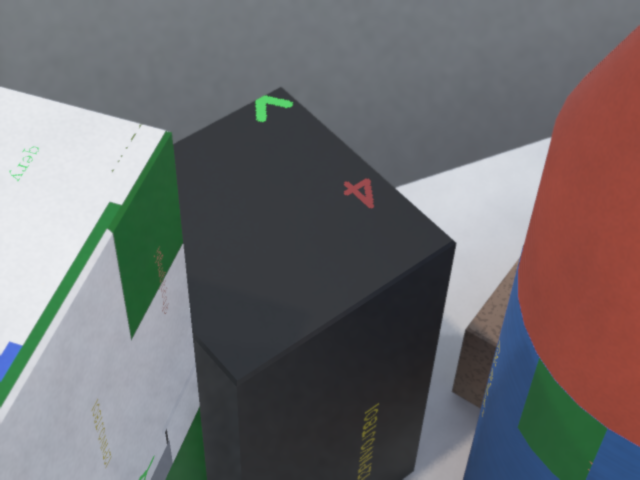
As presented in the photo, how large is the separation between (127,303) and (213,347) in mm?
65

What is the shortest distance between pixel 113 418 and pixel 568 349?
82 mm

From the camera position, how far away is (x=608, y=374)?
201 mm

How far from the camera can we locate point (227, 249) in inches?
10.89

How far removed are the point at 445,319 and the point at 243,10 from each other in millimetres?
412

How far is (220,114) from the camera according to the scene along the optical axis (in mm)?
831

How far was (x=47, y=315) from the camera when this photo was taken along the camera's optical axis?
0.169 m

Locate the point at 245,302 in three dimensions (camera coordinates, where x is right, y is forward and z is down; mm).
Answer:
(-17, 267, 14)

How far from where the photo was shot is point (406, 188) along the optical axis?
44.8 centimetres

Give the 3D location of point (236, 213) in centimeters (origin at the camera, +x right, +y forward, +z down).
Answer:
(-2.0, 28.4, -0.6)

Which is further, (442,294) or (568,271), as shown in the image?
(442,294)

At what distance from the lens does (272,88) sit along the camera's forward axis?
834mm

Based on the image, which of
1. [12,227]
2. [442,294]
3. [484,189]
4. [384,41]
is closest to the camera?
[12,227]

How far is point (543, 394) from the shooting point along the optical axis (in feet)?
0.731

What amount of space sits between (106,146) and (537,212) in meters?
0.079

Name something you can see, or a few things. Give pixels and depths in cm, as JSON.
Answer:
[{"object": "box", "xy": [306, 300], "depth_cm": 26.8}]

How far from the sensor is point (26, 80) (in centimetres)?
73.4

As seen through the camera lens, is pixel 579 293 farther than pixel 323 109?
No
